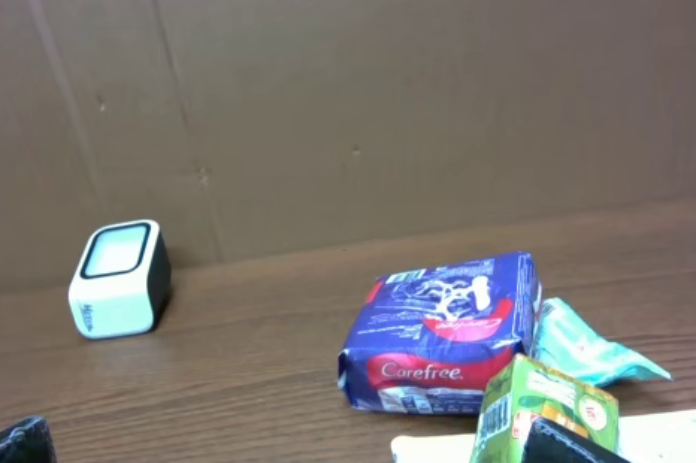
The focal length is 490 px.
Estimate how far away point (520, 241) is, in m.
0.542
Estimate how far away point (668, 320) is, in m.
0.378
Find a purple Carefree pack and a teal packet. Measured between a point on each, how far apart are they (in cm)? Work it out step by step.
Purple Carefree pack: pixel (441, 330), depth ~ 31.5 cm
Teal packet: pixel (574, 350), depth ~ 33.3 cm
Difference in the image plane ~ 10.0 cm
Depth difference = 33.3 - 31.5 = 1.8 cm
Distance = sqrt(difference in the image plane**2 + depth difference**2) = sqrt(10.0**2 + 1.8**2) = 10.2 cm
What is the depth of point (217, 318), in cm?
51.9
